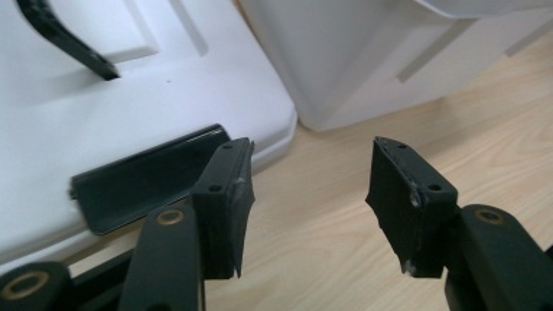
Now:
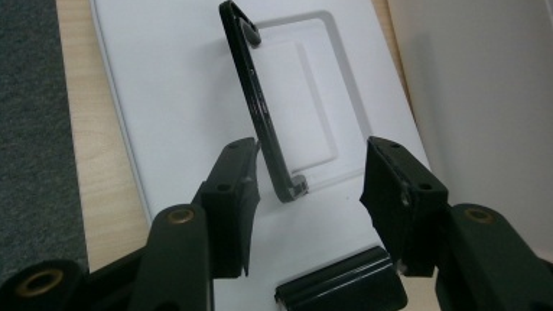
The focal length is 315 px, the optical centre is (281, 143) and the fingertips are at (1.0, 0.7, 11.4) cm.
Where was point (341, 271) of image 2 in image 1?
[161, 148]
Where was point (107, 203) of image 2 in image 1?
out of view
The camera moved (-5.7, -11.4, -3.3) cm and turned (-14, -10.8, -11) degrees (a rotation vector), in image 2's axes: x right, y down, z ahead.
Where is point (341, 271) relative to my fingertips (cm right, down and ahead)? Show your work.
Match in image 1: (161, 148)
Lens distortion: small
Without the rotation = (161, 148) rotated by (14, 10.8, 11) degrees = (231, 54)
Parallax in y = 54 - 271 = -217 px
Pixels from centre = 54 - 143 = -89 px
Depth = (focal length · move down - pixels from centre · move ahead) / parallax = (315 · (-11.4) - (-89) · (-3.3)) / (-217) = (-3591 - 293.7) / (-217) = -3884.7 / (-217) = 17.9 cm
Right of the camera = (x - centre x) · depth / focal length = (341 - 281) · 17.9 / 315 = 3.4 cm
Down from the camera = (y - centre y) · depth / focal length = (271 - 143) · 17.9 / 315 = 7.3 cm
Offset = (right, down, depth) - fingertips = (3.4, 7.3, 17.9) - (1.0, 0.7, 11.4) = (2.4, 6.6, 6.5) cm
Between the fingers? no
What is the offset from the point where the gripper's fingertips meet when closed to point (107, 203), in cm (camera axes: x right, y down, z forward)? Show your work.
Match in image 1: out of view, so can't triangulate
Estimated depth ≈ 19.0 cm
Right of the camera = (x - centre x) · depth / focal length = (107 - 281) · 19.0 / 315 = -10.5 cm
Down from the camera = (y - centre y) · depth / focal length = (203 - 143) · 19.0 / 315 = 3.6 cm
Offset = (right, down, depth) - fingertips = (-10.5, 3.6, 19.0) - (1.0, 0.7, 11.4) = (-11.5, 2.9, 7.6) cm
Between the fingers? no
